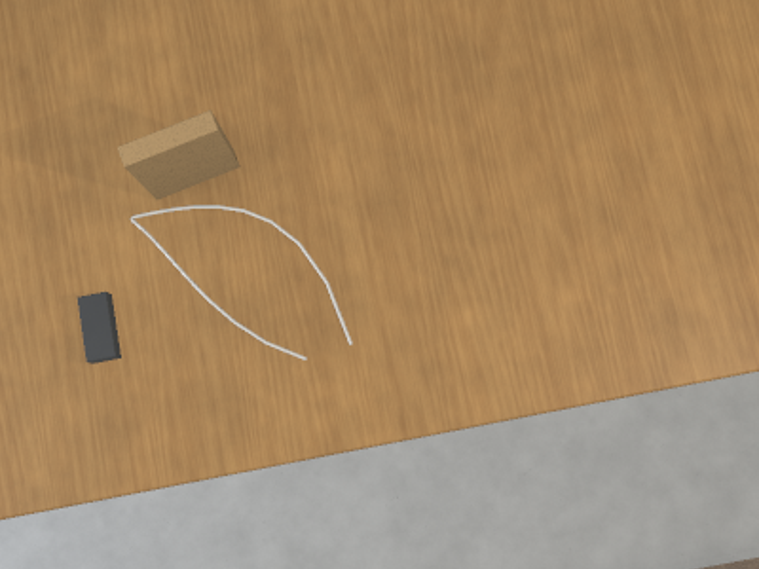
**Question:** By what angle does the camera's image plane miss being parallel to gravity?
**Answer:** Approximately 80°.

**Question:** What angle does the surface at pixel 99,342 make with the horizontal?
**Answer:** Approximately 0°.

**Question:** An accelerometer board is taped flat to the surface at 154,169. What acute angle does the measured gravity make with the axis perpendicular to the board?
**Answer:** Approximately 90°.

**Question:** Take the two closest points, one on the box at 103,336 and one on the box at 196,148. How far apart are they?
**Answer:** Approximately 108 mm.

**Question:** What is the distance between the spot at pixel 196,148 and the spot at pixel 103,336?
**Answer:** Approximately 212 mm.

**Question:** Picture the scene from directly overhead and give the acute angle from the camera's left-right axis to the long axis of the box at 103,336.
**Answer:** Approximately 79°.

